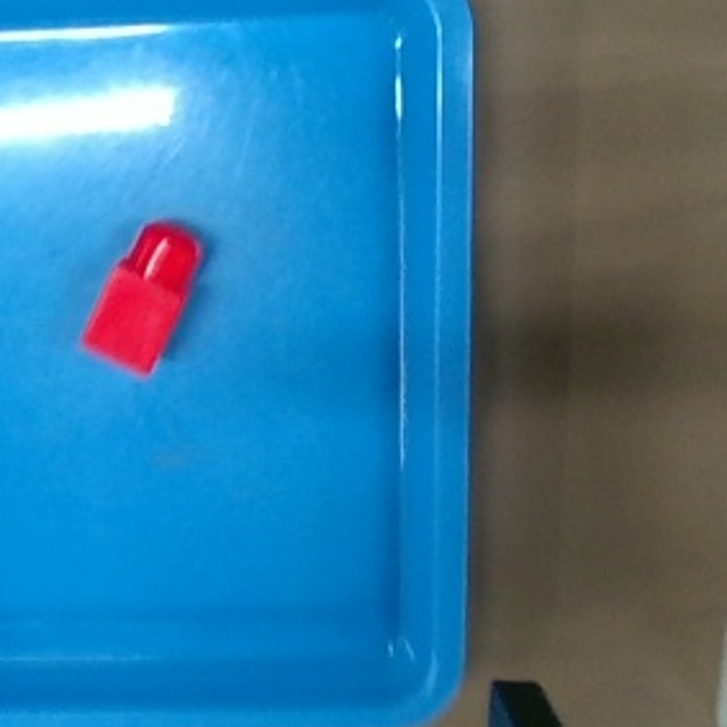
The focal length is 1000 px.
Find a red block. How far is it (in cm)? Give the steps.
Pixel: (147, 299)
Endpoints: (114, 364), (177, 226)
Apparent size = sqrt((177 - 114)^2 + (364 - 226)^2) = 152 px
Real size ≈ 6.1 cm
Depth = focal length * real size / apparent size = 1000 * 6.1 / 152 = 40.1 cm
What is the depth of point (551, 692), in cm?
46.8
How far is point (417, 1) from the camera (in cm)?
36.9
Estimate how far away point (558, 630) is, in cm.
46.0
